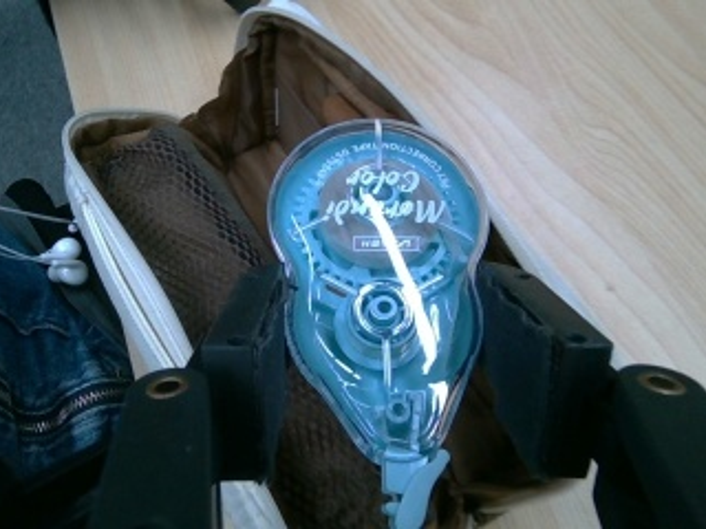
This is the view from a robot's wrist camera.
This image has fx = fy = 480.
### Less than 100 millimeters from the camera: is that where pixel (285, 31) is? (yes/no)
no

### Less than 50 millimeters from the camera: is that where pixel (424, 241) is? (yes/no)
no

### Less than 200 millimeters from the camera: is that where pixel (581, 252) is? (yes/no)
no

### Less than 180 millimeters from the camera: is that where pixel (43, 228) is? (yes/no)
no

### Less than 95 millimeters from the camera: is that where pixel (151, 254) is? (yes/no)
no

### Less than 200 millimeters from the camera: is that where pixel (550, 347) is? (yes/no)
yes

